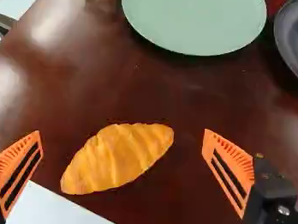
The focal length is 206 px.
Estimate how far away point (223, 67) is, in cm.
32.7
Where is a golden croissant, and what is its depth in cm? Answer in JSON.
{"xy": [117, 158], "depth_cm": 22.2}
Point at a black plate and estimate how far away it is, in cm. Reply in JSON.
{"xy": [294, 39], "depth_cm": 33.8}
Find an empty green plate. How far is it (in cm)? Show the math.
Location: (193, 7)
Edges: (122, 6), (265, 6)
Span in pixels = 265 − 122 = 143 px
True span ≈ 25.5 cm
Depth = focal length × true span / span in pixels = 206 × 25.5 / 143 = 36.7 cm
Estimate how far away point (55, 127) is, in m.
0.28
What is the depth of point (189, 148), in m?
0.27
